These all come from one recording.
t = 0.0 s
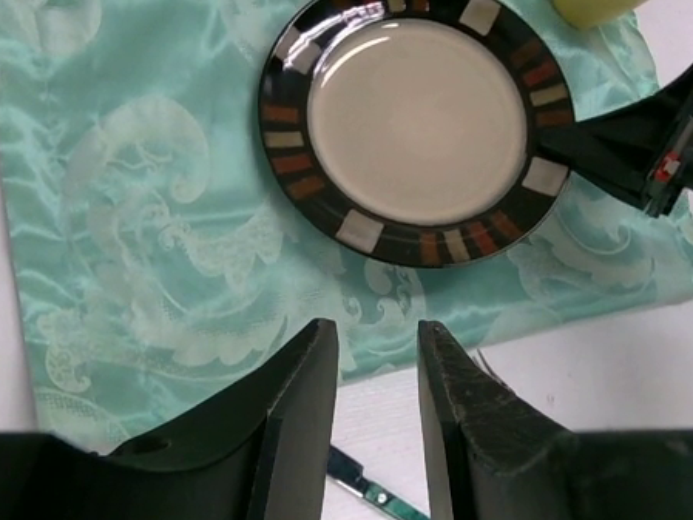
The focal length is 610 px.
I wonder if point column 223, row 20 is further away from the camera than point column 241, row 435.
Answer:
Yes.
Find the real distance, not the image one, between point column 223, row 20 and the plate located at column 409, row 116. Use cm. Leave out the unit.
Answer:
14.6
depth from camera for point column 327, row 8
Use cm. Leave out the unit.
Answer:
43.2
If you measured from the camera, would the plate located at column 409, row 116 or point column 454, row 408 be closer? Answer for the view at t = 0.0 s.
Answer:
point column 454, row 408
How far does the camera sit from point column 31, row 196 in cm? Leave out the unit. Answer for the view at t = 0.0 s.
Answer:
36.7
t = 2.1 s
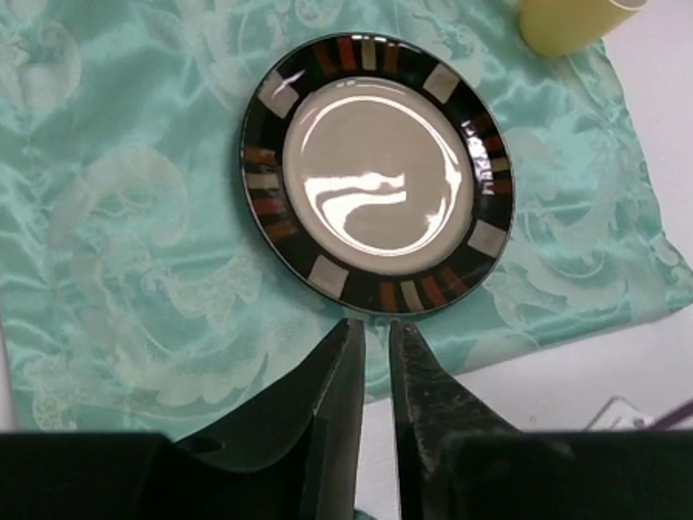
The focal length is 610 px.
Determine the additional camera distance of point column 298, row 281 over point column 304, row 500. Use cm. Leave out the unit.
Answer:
36.3
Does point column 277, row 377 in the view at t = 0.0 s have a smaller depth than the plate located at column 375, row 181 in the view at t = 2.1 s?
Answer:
Yes.
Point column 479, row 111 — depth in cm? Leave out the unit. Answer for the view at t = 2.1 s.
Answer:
50.1
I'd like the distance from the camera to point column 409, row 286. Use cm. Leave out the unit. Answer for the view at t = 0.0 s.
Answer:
43.6
